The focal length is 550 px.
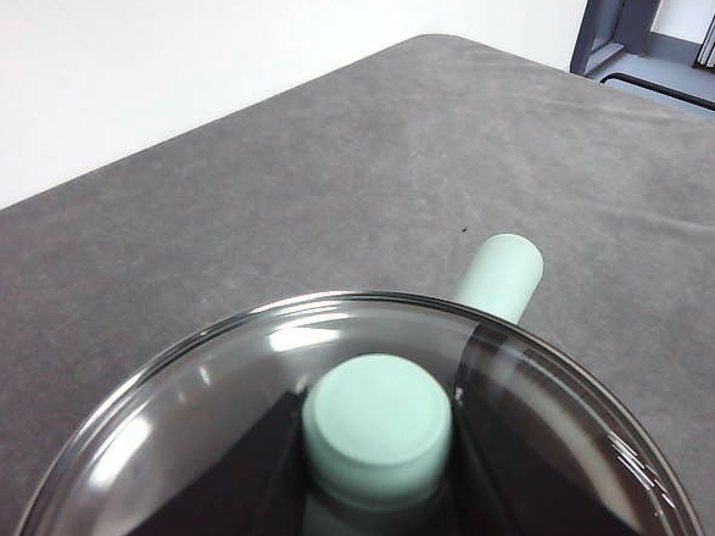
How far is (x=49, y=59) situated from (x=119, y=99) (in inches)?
2.62

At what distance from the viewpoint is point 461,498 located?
104 millimetres

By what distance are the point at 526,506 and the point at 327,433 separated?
1.67 inches

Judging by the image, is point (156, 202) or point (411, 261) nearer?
point (411, 261)

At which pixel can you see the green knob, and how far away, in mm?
(378, 429), 106 mm

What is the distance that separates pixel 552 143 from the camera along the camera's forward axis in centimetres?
56.8

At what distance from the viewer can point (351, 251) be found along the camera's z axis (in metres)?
0.430

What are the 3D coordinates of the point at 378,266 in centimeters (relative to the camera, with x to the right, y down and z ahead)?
(1.6, -0.1, 41.8)

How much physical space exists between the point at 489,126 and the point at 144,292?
0.390m

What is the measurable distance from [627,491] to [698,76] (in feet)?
10.643

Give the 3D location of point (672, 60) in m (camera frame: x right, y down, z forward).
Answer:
(1.673, -1.103, 2.881)

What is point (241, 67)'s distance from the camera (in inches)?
22.58

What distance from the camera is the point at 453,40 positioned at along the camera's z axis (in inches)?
30.33

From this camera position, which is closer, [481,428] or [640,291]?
[481,428]

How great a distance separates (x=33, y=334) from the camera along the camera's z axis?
0.359 metres

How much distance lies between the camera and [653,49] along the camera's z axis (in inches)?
115.02

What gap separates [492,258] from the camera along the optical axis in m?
0.244

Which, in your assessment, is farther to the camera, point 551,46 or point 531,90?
point 551,46
